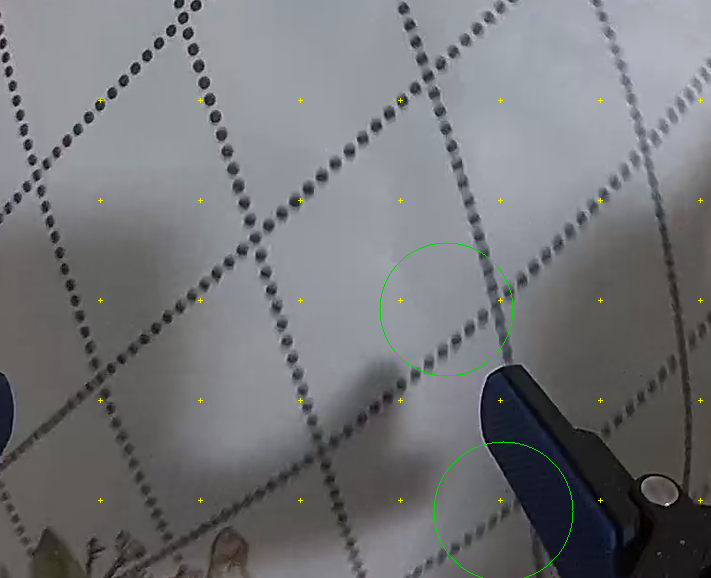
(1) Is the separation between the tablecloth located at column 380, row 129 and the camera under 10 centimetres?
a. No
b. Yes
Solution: a.
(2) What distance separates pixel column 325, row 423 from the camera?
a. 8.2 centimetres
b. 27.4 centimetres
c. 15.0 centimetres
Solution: c.
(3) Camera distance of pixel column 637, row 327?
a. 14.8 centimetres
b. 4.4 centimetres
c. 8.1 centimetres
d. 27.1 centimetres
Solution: a.
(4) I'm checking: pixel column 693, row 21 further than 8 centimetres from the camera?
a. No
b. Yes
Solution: b.
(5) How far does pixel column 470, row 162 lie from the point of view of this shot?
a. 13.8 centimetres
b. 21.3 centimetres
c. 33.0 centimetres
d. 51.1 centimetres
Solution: a.
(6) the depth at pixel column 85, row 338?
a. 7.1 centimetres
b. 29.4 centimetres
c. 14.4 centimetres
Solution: c.
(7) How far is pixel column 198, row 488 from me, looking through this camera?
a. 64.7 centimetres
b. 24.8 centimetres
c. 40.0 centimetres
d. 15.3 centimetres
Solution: d.
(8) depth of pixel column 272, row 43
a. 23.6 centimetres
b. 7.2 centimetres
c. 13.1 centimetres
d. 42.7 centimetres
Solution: c.
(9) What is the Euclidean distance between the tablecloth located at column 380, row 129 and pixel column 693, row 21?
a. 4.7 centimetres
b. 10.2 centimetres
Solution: b.
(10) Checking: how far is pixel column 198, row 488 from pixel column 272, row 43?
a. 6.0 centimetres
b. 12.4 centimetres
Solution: b.
